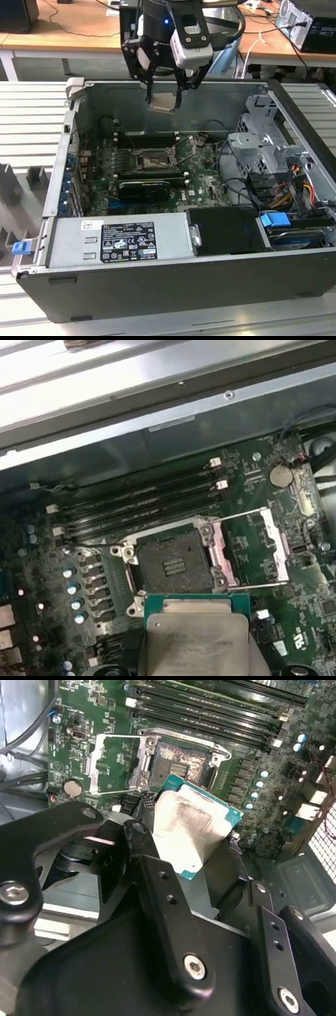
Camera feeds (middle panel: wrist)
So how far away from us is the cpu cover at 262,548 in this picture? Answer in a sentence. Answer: Measured from the camera, the cpu cover at 262,548 is 13.0 inches away.
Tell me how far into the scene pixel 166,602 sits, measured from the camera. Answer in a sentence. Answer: The distance between the lens and pixel 166,602 is 6.3 inches.
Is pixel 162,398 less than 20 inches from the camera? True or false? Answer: True
